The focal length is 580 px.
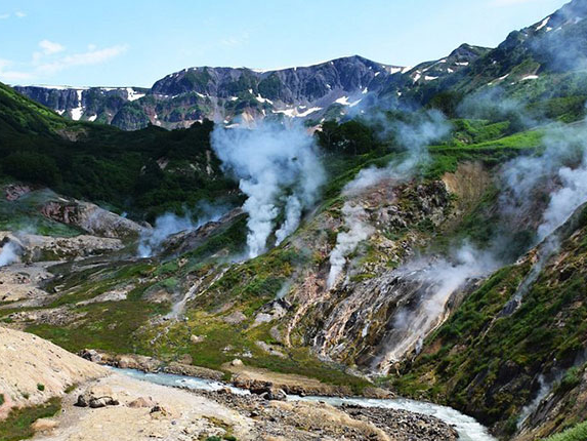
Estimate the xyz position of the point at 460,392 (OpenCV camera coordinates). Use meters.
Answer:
(15.97, 16.48, 54.57)

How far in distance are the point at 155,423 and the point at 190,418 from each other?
10.00ft

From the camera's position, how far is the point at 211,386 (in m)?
58.9

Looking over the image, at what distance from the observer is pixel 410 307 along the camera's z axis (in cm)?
7270

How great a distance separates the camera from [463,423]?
49243 mm

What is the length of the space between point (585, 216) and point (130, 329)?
191 feet

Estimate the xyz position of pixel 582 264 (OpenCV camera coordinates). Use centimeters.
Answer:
(2784, 430, 5601)

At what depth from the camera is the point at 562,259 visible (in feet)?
194

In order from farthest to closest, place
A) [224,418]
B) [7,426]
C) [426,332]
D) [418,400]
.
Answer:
[426,332] > [418,400] > [224,418] > [7,426]

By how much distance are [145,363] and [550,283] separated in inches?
1765

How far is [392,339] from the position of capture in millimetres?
69910

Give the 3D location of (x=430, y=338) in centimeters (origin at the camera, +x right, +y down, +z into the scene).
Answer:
(1586, 1377, 6632)

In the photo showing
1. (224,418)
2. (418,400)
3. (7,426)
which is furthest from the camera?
(418,400)

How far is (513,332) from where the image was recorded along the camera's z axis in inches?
2173

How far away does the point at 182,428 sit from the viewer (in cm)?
4229

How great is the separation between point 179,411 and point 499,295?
38.0 m

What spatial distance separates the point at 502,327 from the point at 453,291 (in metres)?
15.7

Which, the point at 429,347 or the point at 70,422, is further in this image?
the point at 429,347

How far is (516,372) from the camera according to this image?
49.9 meters

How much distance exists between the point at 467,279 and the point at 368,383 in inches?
875

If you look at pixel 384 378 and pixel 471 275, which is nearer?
pixel 384 378

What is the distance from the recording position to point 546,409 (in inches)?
1577

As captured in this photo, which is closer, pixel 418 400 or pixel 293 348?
pixel 418 400
